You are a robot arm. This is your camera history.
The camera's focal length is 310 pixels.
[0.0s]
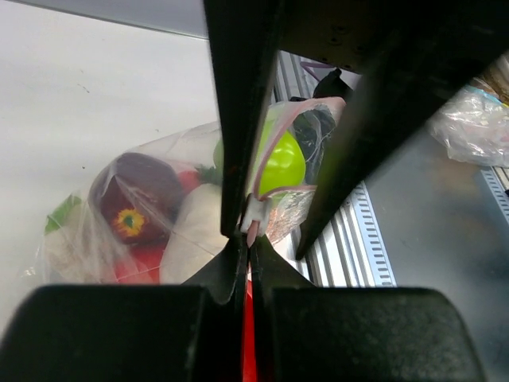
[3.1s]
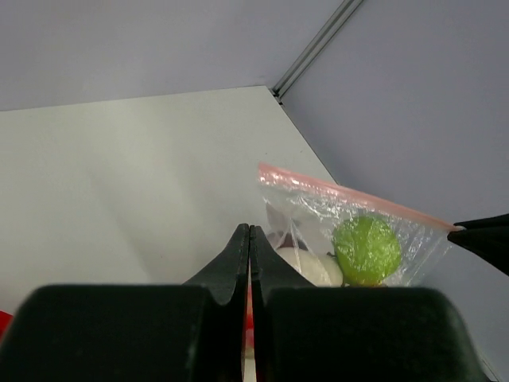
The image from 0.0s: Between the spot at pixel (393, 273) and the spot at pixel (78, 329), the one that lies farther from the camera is the spot at pixel (393, 273).
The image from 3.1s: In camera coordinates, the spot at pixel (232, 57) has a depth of 648 millimetres.
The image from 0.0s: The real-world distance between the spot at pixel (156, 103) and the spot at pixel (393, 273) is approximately 465 millimetres.
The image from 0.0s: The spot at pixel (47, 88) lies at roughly 455 millimetres from the camera.
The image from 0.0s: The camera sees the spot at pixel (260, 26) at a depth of 71 millimetres.
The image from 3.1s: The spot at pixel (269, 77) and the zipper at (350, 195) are 601 millimetres apart.
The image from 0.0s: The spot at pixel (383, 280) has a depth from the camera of 471 millimetres.
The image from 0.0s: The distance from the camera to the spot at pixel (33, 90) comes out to 445 millimetres.
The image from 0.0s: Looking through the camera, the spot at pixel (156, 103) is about 503 millimetres away.
